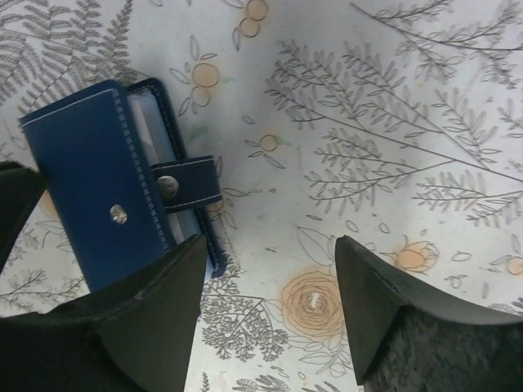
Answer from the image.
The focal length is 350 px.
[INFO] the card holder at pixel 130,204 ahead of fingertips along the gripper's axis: 10 mm
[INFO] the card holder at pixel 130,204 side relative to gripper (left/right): left
